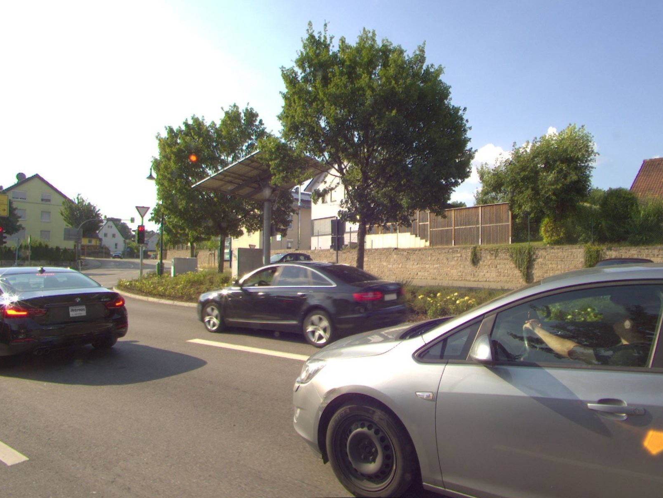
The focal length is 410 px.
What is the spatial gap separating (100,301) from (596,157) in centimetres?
2123

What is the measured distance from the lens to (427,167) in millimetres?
11062

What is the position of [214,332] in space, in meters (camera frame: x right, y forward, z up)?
(-2.42, 8.65, -1.67)

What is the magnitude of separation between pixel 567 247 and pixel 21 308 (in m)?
21.2

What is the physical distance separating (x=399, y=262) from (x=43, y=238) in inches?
2314

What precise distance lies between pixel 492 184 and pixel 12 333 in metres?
22.5

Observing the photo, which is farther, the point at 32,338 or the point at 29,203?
the point at 29,203

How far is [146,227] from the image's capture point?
26313 mm

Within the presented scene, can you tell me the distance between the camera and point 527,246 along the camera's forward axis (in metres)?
22.7

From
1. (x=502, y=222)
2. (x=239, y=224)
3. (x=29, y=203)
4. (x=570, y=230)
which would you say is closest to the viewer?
(x=239, y=224)

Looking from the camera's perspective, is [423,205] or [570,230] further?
[570,230]

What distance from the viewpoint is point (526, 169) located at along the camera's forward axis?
66.7 ft

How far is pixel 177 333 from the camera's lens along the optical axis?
8.55 m

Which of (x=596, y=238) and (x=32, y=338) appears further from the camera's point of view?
(x=596, y=238)

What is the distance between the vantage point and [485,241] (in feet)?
84.3

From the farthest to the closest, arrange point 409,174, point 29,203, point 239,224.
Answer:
point 29,203 > point 239,224 > point 409,174

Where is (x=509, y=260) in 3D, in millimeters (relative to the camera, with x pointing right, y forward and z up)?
(9957, 22049, -608)

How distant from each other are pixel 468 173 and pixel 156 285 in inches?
555

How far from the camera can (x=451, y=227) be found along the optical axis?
91.3 feet

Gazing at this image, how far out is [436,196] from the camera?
446 inches

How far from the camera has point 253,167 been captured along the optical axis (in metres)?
15.2

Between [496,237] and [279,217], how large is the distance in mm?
13971

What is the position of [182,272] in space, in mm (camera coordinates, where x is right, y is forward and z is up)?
(-8931, 25098, -1331)
